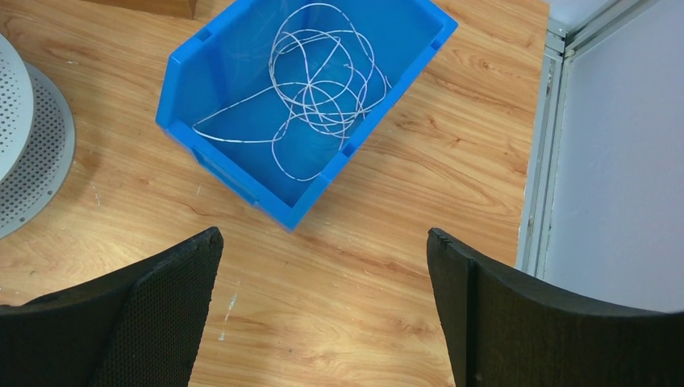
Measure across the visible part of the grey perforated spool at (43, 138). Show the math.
Actual size ≈ 13.3 cm
Opposite edges: (25, 223), (55, 85)
Size in pixels = sqrt((55 - 25)^2 + (223 - 85)^2) = 141 px
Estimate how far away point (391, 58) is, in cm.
39.2
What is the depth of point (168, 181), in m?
0.340
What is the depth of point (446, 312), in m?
0.123
